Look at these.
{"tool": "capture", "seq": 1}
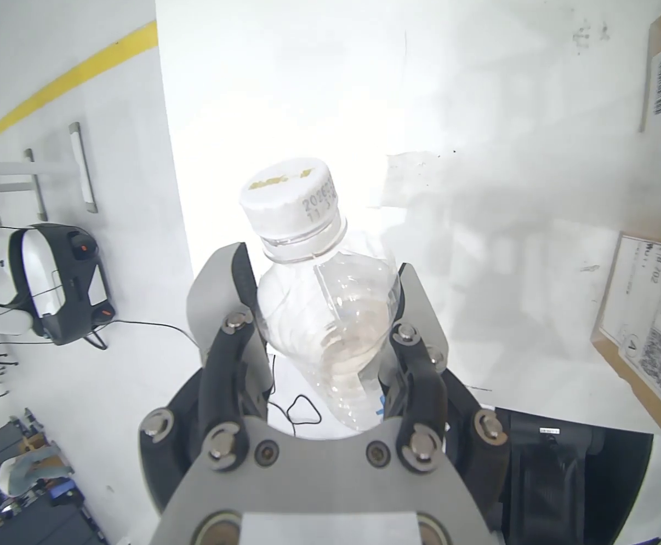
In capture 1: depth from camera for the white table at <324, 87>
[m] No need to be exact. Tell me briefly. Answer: The depth of the white table at <324, 87> is 0.23 m.
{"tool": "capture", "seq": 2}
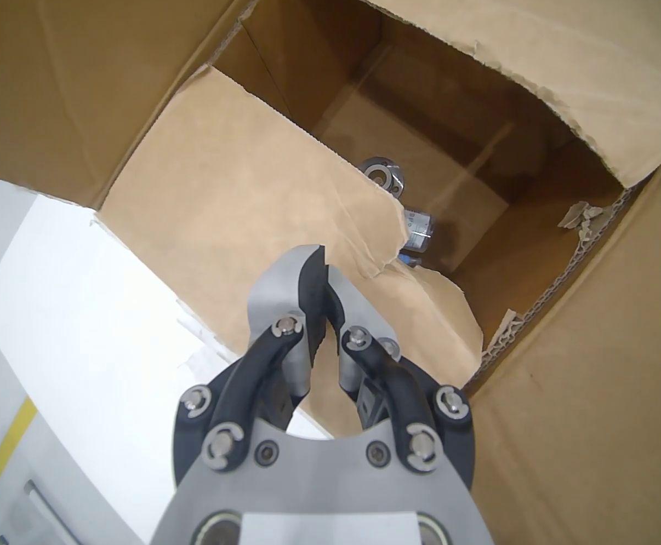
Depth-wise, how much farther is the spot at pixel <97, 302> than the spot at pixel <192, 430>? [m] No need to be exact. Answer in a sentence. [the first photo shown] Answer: Relative to the spot at pixel <192, 430>, the spot at pixel <97, 302> is further back by 1.40 m.
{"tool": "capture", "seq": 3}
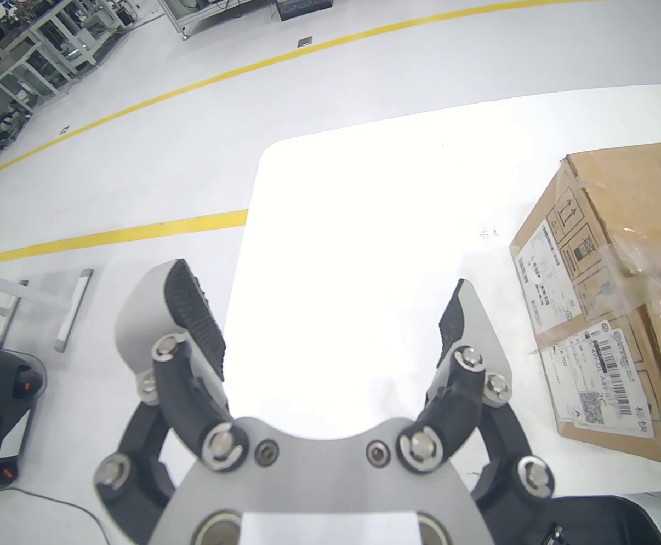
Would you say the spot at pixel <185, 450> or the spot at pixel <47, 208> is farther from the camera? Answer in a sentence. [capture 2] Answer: Of the spot at pixel <185, 450> and the spot at pixel <47, 208>, the one with the larger depth is the spot at pixel <47, 208>.
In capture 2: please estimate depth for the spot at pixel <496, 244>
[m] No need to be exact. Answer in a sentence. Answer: The spot at pixel <496, 244> has a depth from the camera of 0.22 m.
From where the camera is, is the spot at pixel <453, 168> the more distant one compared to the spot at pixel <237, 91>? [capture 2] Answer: Yep.
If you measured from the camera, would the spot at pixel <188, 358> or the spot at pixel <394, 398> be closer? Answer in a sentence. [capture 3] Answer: Of the spot at pixel <394, 398> and the spot at pixel <188, 358>, the one nearer the lens is the spot at pixel <188, 358>.
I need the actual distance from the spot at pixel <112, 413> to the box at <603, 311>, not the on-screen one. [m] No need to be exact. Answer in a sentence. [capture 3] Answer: The estimated distance from the box at <603, 311> to the spot at pixel <112, 413> is 1.57 m.
